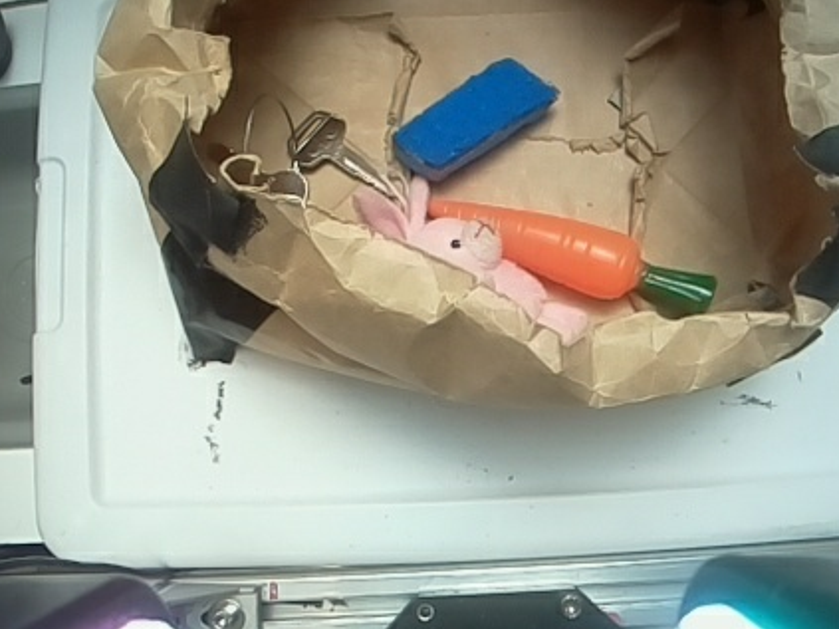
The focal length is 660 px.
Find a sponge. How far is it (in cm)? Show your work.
Position in the image: (475, 118)
Edges: (403, 162), (538, 78)
Size in the image = sqrt((538 - 403)^2 + (162 - 78)^2) = 159 px
Actual size: about 7.2 cm
Depth = focal length * actual size / size in the image = 660 * 7.2 / 159 = 29.9 cm
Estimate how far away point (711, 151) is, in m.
0.287
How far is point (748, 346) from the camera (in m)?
0.182
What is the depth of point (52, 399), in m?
0.292
